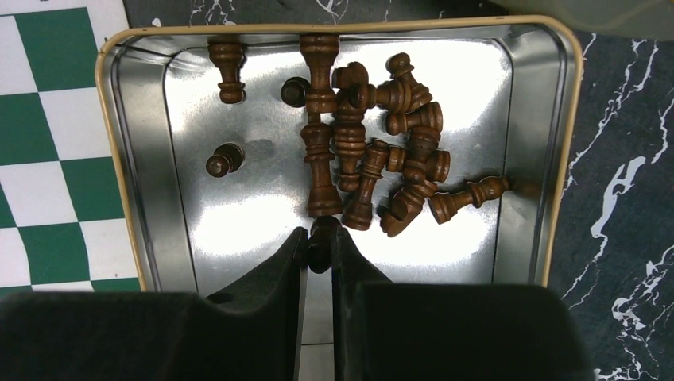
If I drew a straight line from the spot at pixel (168, 244) to the spot at pixel (472, 43), how long would it be, in m?
about 0.187 m
The spot at pixel (201, 146) is how far from the camera, in m?
about 0.186 m
how far the spot at pixel (645, 99) from the spot at pixel (470, 269)
Report lengths in m.
about 0.132 m
Camera distance of the spot at pixel (470, 269), in m?
about 0.209 m
Report the depth value at the spot at pixel (472, 43). Report lengths in m.
about 0.172 m
Is the spot at pixel (168, 244) at less than 0.3 m from the camera? Write 1 for yes and 0 for no.
1
